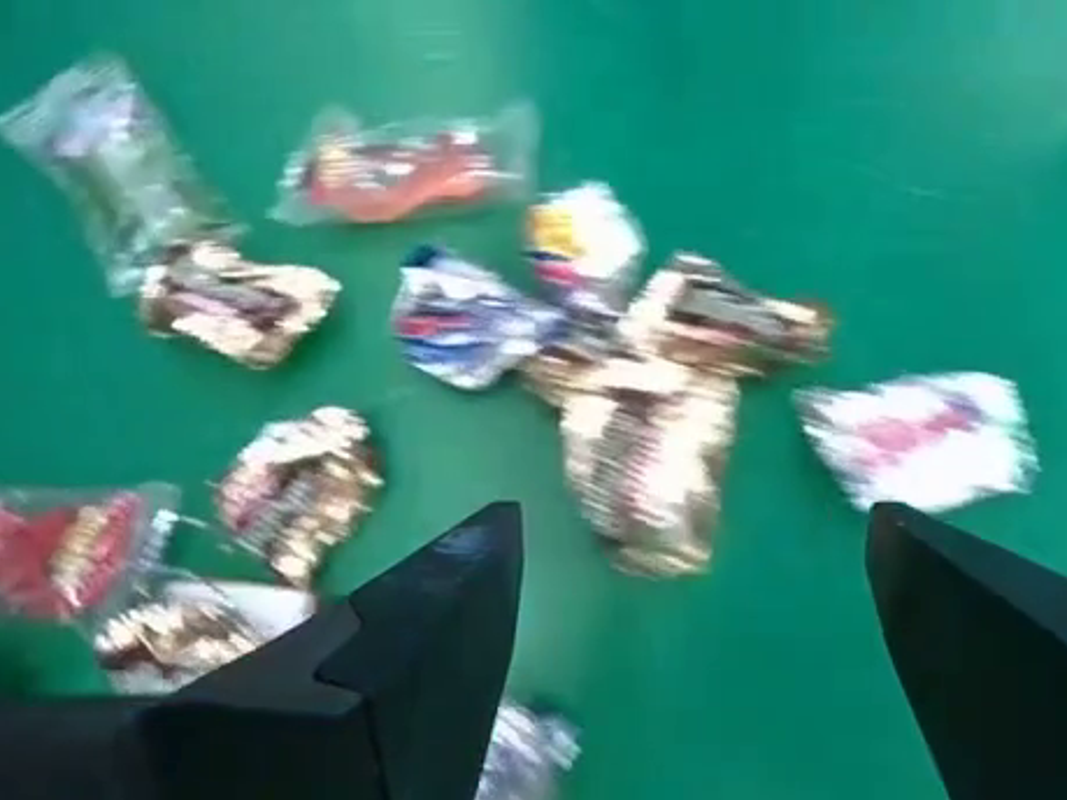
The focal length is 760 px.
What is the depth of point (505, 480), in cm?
19.3
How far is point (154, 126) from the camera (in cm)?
22.3
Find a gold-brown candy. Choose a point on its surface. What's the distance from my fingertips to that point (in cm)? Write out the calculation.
Where the fingertips would meet: at (717, 547), depth ≈ 10.9 cm
Gold-brown candy: at (224, 301), depth ≈ 19.2 cm
Ahead = object depth - fingertip depth = 19.2 - 10.9 = 8.3 cm
Right of the fingertips ≈ -11.7 cm
Down from the fingertips ≈ -4.8 cm
Total distance = √(ahead² + right² + down²) = √(8.3² + (-11.7)² + (-4.8)²) = 15.1 cm
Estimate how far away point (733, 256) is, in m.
0.218
